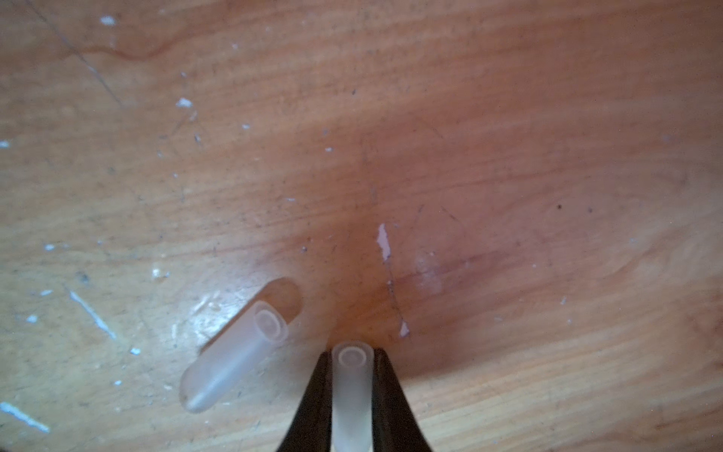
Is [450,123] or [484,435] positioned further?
[484,435]

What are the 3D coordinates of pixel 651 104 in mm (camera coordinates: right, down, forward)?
(98, -35, 83)

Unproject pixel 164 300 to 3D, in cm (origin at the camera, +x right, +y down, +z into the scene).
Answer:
(-6.6, 2.7, 8.9)

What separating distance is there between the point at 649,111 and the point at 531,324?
0.08 m

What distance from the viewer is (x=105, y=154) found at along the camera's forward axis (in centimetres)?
7.8

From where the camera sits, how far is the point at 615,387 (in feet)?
0.34

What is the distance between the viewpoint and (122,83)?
7.4 cm

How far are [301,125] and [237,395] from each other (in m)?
0.10

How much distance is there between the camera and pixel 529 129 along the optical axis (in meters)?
0.08

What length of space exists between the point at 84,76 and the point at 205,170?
40mm

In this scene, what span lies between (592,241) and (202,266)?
139 mm

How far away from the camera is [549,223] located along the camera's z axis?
0.09 metres

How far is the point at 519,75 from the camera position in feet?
0.26

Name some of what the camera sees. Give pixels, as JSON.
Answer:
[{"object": "clear pen cap", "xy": [350, 391]}]

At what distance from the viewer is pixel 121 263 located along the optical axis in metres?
0.09

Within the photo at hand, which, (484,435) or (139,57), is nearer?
(139,57)

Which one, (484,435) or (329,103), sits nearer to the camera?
(329,103)

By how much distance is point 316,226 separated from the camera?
86 mm
